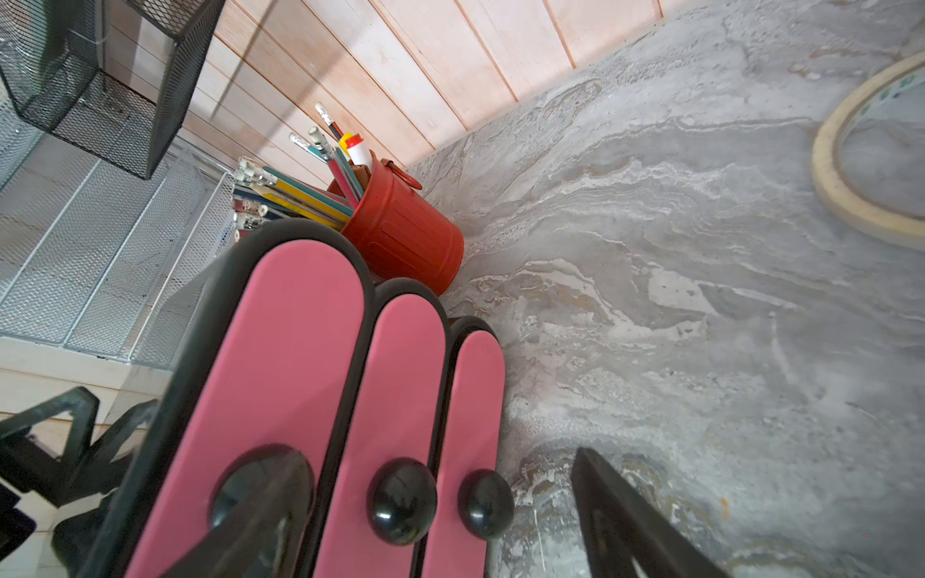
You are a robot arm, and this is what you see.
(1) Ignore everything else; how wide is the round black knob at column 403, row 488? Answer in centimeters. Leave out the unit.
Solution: 2.9
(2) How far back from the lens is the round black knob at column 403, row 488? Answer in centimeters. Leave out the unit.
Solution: 12.7
